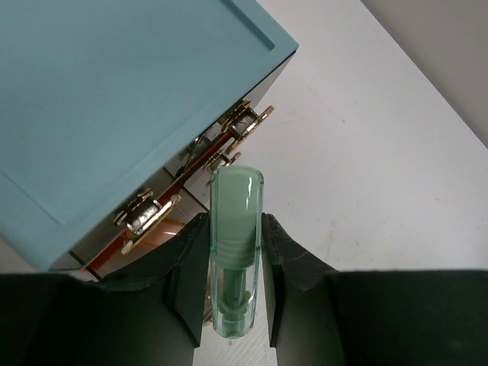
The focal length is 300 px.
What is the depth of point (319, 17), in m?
0.390
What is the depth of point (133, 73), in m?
0.133
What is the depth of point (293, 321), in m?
0.055
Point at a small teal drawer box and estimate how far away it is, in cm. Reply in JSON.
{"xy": [110, 83], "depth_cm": 12.8}
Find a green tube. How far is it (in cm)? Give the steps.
Pixel: (236, 188)
Edges: (230, 338), (237, 166)
Size in the image = sqrt((237 - 230)**2 + (338 - 166)**2) = 172 px
True size ~ 8.6 cm
Distance = focal length * true size / size in the image = 300 * 8.6 / 172 = 15.0 cm
